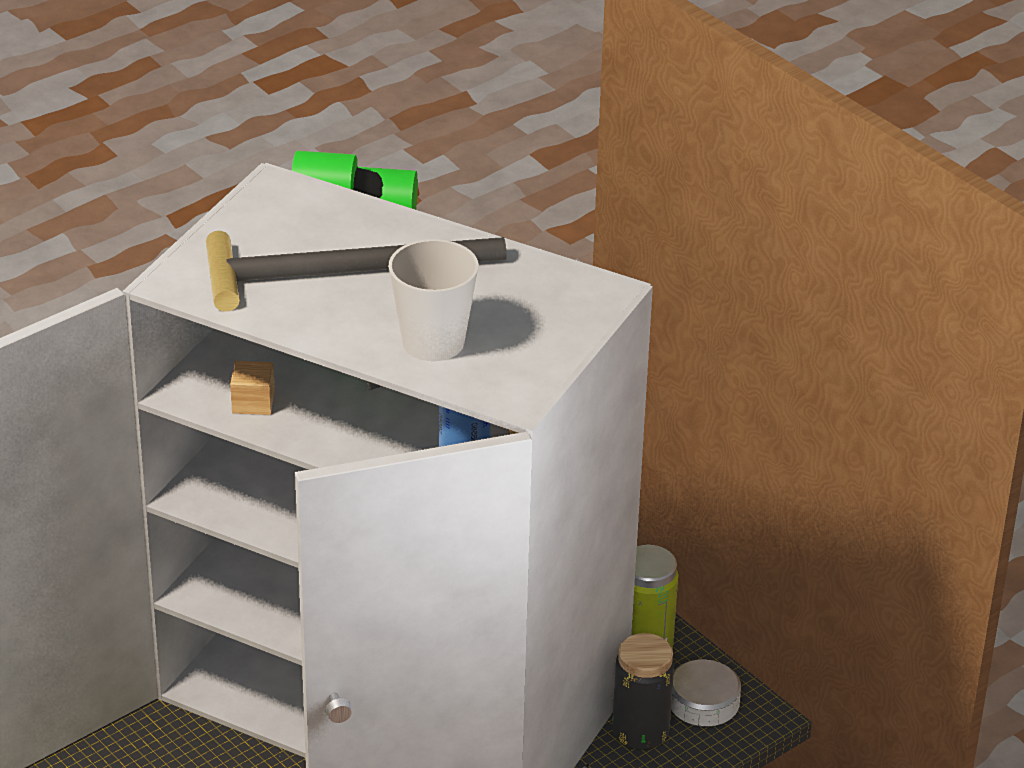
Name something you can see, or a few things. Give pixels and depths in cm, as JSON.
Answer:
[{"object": "cup", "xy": [433, 296], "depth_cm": 280.8}, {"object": "jar", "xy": [643, 691], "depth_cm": 320.8}]

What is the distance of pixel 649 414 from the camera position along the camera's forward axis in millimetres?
3873

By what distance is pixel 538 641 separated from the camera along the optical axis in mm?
2997

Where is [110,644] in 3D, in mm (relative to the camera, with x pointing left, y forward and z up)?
(458, 3217, -297)

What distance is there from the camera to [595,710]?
3.255 metres

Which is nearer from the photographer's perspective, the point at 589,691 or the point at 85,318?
the point at 85,318

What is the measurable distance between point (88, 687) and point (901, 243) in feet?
3.529

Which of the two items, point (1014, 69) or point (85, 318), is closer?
point (85, 318)

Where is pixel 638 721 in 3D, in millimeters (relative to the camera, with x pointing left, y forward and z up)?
(-145, 3238, -388)

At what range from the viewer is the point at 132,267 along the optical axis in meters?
5.131

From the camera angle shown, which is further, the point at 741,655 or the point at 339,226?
the point at 741,655

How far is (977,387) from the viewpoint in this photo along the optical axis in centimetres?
330.1

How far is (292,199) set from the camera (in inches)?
122.02

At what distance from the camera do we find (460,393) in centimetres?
283.3

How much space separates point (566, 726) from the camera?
10.416ft

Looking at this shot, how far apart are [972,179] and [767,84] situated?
1.067ft

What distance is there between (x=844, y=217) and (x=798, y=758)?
2.941ft

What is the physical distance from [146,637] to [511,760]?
1.581 ft
